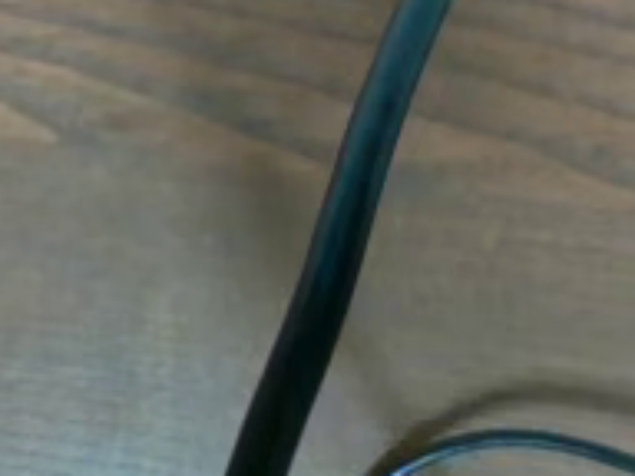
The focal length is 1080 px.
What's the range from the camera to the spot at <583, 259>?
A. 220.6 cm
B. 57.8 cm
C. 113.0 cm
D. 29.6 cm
D. 29.6 cm
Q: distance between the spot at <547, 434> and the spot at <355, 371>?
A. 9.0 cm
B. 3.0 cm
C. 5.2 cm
C. 5.2 cm
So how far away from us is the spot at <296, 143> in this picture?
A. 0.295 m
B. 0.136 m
A. 0.295 m
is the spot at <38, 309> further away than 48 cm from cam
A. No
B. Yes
A. No
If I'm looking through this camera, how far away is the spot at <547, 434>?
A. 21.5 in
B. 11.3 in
B. 11.3 in
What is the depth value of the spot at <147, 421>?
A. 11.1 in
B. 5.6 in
A. 11.1 in
